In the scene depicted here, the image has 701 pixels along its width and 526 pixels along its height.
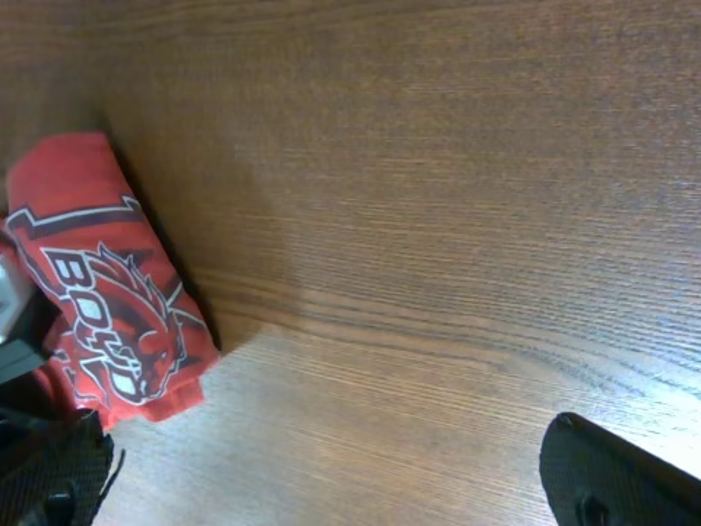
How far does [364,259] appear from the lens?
261 millimetres

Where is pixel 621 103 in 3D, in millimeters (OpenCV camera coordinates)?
(112, -66, 201)

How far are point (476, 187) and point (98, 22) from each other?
251 mm

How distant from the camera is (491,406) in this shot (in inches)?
10.14

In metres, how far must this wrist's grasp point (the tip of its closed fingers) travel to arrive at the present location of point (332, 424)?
0.216

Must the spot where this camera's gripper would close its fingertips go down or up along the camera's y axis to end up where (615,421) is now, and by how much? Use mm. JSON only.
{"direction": "down", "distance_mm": 43}

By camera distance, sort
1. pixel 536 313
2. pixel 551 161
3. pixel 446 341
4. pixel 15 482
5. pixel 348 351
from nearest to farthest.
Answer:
pixel 15 482, pixel 551 161, pixel 536 313, pixel 446 341, pixel 348 351

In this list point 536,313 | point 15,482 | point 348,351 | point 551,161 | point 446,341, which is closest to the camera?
point 15,482

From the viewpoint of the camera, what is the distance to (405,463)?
0.287 metres

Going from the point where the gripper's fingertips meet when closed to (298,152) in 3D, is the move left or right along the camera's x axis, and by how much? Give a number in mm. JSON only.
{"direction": "left", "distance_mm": 23}

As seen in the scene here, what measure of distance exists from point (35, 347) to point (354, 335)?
0.182 meters

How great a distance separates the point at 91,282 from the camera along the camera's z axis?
0.838 ft

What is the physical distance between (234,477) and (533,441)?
214mm

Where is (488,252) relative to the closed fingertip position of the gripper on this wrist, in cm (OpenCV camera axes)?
(7.3, -4.0, 14.2)

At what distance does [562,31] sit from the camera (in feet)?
0.659

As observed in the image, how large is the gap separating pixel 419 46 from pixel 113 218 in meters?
0.190

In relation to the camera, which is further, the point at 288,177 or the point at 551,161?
the point at 288,177

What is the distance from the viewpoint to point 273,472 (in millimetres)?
329

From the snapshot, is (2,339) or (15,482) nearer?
(15,482)

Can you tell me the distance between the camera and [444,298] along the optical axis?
9.88 inches

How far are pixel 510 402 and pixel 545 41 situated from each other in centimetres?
17.4

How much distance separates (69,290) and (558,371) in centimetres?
26.3

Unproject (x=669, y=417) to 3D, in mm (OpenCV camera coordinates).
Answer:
(148, 72, 227)

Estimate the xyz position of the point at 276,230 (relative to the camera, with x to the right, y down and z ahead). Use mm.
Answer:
(-43, -19, 276)

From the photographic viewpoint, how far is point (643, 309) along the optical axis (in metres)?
0.219

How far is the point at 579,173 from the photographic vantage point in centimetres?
21.3

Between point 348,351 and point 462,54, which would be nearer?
point 462,54
